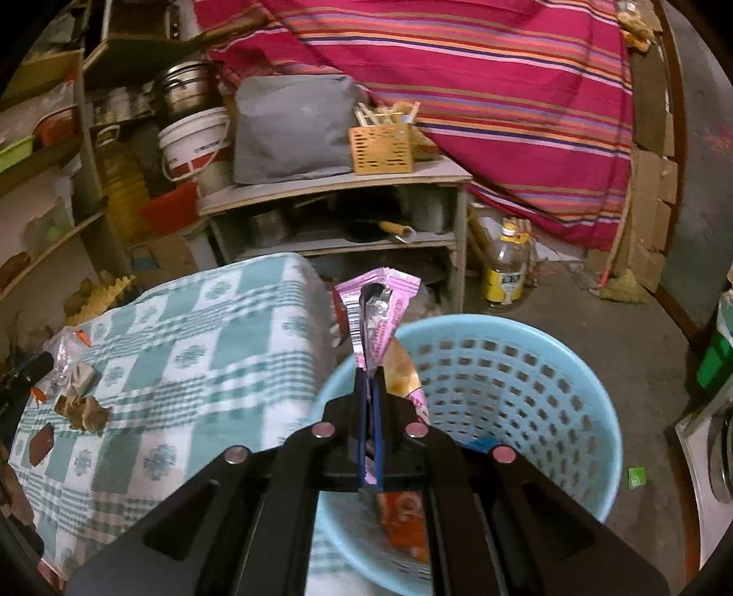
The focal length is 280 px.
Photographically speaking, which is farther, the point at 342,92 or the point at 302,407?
the point at 342,92

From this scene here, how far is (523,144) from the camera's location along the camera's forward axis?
0.827 m

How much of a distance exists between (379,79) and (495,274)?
31.69 inches

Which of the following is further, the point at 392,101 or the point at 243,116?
the point at 392,101

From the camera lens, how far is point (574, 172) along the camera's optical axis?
0.854 metres

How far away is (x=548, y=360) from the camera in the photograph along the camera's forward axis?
0.753 feet

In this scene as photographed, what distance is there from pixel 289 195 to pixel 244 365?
53.5 cm

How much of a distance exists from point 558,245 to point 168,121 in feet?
5.832

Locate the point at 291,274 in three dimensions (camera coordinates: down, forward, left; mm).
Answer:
(-41, 429, 120)

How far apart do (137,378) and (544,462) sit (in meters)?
0.513

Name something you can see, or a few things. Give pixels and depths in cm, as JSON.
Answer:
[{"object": "light-blue perforated plastic basket", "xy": [527, 394], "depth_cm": 26.0}, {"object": "crumpled pink foil wrapper", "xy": [376, 317], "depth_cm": 12.6}]

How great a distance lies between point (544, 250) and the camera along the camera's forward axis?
1.185m

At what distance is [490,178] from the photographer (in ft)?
3.061

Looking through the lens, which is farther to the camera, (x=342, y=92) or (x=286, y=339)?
(x=342, y=92)

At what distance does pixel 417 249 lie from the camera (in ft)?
3.442

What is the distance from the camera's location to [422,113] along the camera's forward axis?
0.809 m

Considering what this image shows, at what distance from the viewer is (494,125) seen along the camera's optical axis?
0.803 m

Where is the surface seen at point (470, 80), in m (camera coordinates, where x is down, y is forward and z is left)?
(-0.769, 0.714, -0.357)
